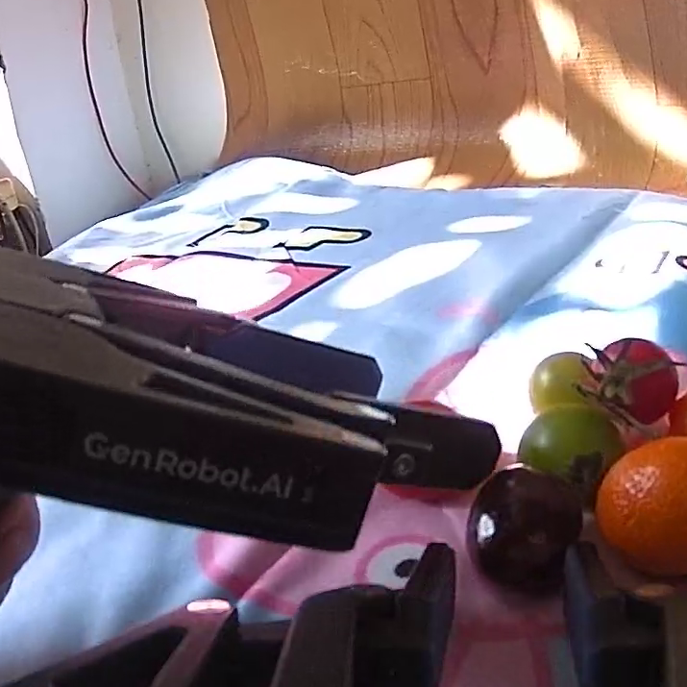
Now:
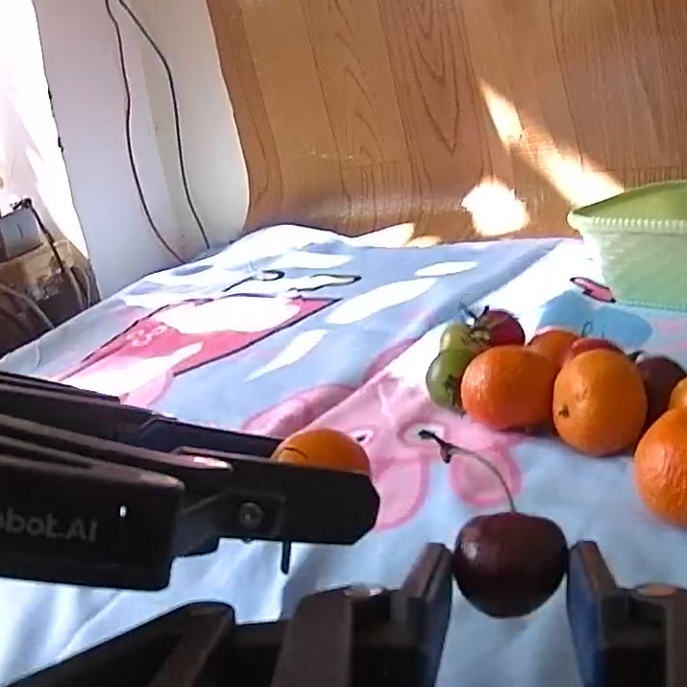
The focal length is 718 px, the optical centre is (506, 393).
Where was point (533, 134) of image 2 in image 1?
[595, 54]
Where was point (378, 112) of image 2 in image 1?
[391, 19]
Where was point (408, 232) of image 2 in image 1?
[427, 168]
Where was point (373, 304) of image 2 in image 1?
[394, 279]
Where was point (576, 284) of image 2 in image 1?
out of view
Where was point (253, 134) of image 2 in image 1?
[233, 45]
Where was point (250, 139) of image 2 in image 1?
[229, 51]
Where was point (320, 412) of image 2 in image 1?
hidden
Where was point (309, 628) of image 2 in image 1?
on the gripper
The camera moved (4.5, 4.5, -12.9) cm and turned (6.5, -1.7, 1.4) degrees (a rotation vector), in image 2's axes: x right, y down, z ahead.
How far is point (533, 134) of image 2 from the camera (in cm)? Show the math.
Same point in image 1: (595, 54)
Lens distortion: too large to triangulate
Depth ≈ 59.4 cm
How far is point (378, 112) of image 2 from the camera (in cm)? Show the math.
Same point in image 1: (391, 19)
Lens distortion: too large to triangulate
Depth ≈ 65.5 cm
